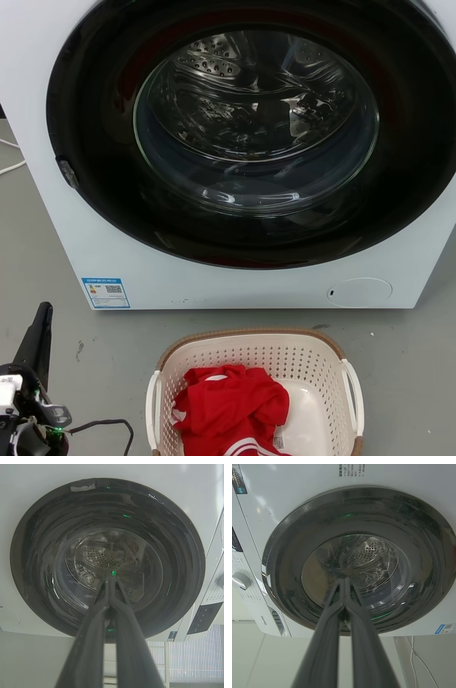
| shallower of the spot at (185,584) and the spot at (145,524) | The spot at (145,524). |
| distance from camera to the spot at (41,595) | 443 mm. |
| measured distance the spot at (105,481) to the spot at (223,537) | 303 mm. |
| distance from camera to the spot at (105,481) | 281 mm. |
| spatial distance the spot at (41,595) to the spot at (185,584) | 395 mm. |
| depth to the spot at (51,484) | 306 mm. |
